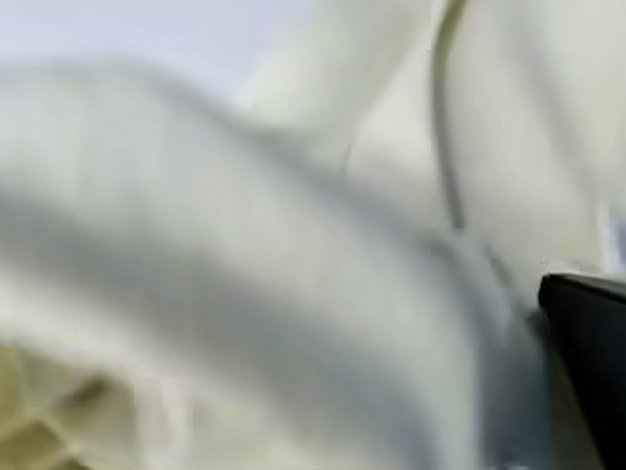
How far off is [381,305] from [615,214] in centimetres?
5.3

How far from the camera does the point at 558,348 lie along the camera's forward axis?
3.02 inches

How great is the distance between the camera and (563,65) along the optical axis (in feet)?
0.38

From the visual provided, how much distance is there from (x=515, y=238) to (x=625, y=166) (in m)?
0.03

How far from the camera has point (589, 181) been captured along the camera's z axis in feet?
0.35

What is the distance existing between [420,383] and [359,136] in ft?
0.18

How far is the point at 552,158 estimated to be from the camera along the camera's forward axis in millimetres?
109

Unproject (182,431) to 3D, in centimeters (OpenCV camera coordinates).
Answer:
(-1.9, 2.8, 7.8)

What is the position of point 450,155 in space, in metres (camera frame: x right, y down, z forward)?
(0.026, -0.015, 0.109)

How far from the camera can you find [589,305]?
0.249 ft

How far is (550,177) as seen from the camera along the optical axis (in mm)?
107

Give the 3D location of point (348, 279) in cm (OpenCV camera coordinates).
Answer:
(0.5, 0.6, 7.8)

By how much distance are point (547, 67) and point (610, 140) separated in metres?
0.02

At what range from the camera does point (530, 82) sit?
0.12 m

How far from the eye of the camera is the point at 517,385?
0.258ft

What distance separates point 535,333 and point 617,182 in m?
0.04

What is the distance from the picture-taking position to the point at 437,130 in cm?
11.0
